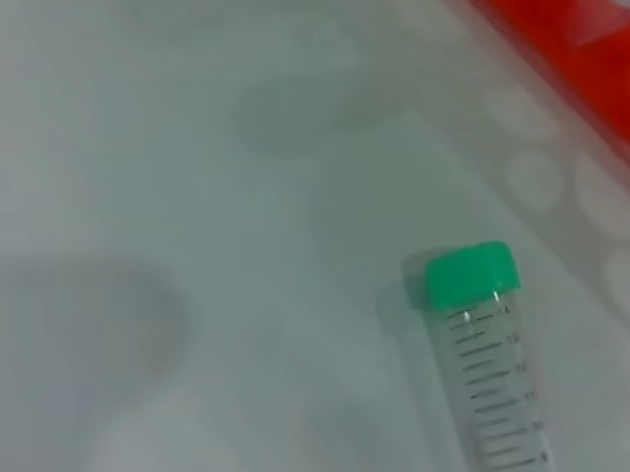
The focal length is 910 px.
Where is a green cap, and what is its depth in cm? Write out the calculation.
Position in the image: (465, 276)
Edges: (426, 286), (514, 264)
Apparent size = √((514 - 426)² + (286 - 264)²) = 91 px
Actual size ≈ 2.0 cm
Depth = focal length × actual size / apparent size = 910 × 2.0 / 91 = 20.0 cm
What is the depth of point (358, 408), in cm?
19.9
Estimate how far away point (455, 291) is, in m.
0.199
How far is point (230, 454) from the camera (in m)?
0.187
